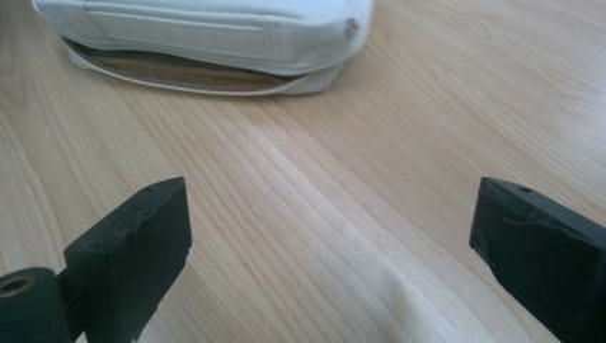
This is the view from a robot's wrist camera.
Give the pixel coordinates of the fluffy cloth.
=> fluffy cloth not found
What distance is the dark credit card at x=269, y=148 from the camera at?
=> not in this picture
